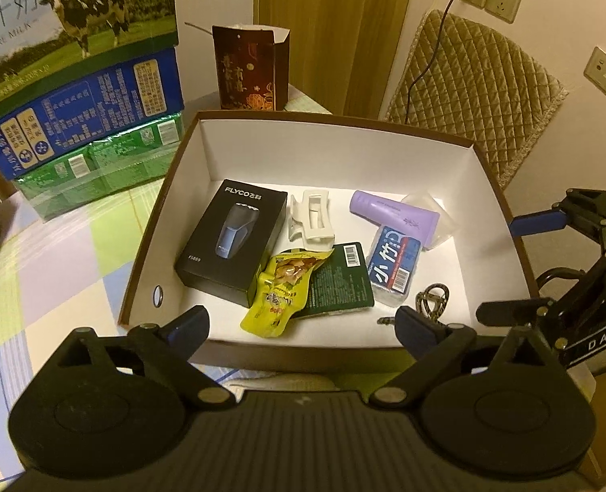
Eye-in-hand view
Operator: what is distance of the dark green card at x=341, y=279 to the camera
Robot: 11.8 inches
Operator: the camera and the spot at pixel x=169, y=183 more than 25 inches apart? (yes/no)
Robot: No
Operator: Relative to the camera, is the yellow snack packet at x=284, y=292 nearer than the purple tube at x=395, y=217? (yes/no)
Robot: Yes
Operator: Which one is closer to the lens, the black shaver box at x=230, y=242 or the white hair clip at x=310, y=221, in this image?
Robot: The black shaver box
Operator: Figure out whether the spot at pixel x=380, y=53 or the cardboard box at x=243, y=152 is nearer the camera.
Robot: The cardboard box at x=243, y=152
Operator: How far away from the viewer does the blue floss case at x=395, y=267 sit?
Robot: 12.2 inches
